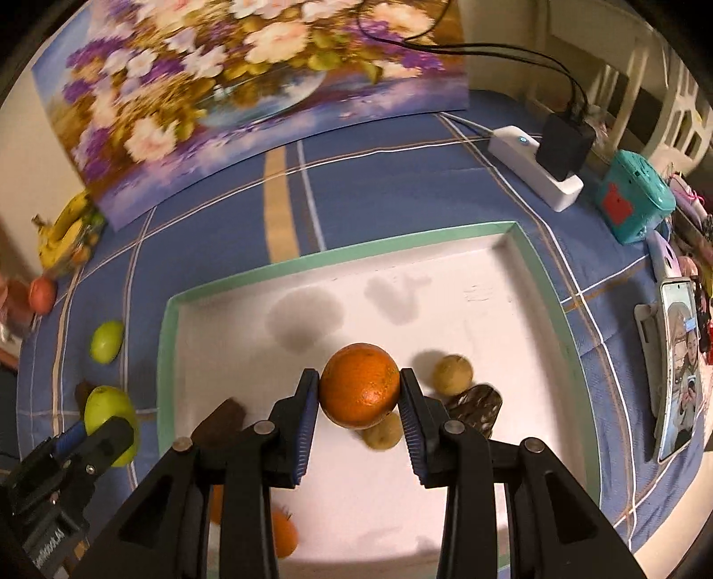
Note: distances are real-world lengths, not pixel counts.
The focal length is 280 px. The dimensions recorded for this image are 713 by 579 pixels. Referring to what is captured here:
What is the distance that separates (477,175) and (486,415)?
230 millimetres

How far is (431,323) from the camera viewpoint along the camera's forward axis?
184mm

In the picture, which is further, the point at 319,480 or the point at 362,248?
the point at 362,248

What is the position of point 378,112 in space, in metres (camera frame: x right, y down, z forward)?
(0.031, -0.253, 0.292)

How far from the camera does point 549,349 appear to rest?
0.16m

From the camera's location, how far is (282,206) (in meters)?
0.24

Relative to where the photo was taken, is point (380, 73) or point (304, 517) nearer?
point (304, 517)

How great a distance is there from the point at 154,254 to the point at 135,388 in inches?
6.21

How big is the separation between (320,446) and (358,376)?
0.09m

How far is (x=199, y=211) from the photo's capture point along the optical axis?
272 millimetres

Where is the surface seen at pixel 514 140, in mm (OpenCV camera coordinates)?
(176, -184, 223)

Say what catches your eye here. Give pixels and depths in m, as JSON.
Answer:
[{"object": "cloth", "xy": [379, 187], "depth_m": 0.241}, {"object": "orange", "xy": [358, 385], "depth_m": 0.101}, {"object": "tray", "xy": [338, 261], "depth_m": 0.194}]

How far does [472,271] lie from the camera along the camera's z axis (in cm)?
19.6

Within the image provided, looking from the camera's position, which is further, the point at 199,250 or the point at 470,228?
the point at 199,250

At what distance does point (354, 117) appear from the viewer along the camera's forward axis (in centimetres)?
29.2

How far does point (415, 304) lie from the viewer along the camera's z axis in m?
0.19

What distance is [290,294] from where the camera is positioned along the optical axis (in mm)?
208

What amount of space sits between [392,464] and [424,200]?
0.21 m
